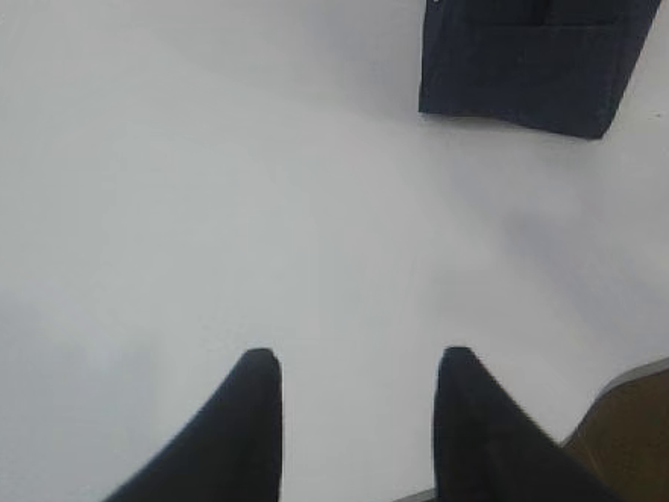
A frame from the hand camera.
Q: How far off is the spot at [422, 278] from whoever took this picture?
A: About 440 millimeters from the camera.
Q: How far is the spot at [302, 473] to the spot at [619, 125]?
A: Close to 313 millimeters.
Q: Let me check the distance from the spot at [422, 278] to the spot at [109, 137].
A: 240 millimeters
Q: How far is the spot at [474, 72] away from the spot at [376, 311]?
A: Straight line: 161 millimeters.
Q: Which sits in front relative to the camera, the spot at [383, 404] or the spot at [109, 137]?
A: It's the spot at [383, 404].
Q: So how far away from us is the spot at [376, 311] in this picture?
A: Roughly 428 millimeters.
